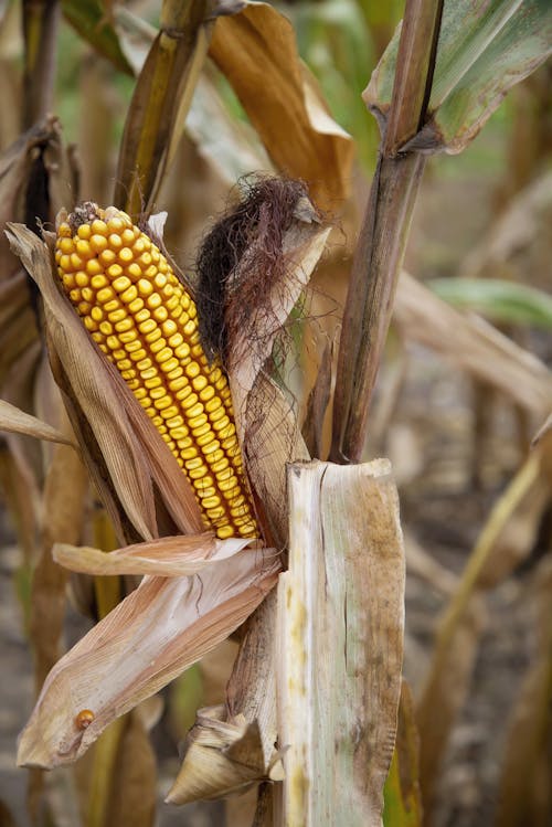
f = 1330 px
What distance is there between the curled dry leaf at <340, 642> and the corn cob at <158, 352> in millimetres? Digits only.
164
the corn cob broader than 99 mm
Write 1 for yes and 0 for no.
0
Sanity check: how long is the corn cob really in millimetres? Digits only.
175
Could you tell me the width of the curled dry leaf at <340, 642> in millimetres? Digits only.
59
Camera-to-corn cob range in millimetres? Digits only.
634
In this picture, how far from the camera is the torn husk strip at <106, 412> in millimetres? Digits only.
655
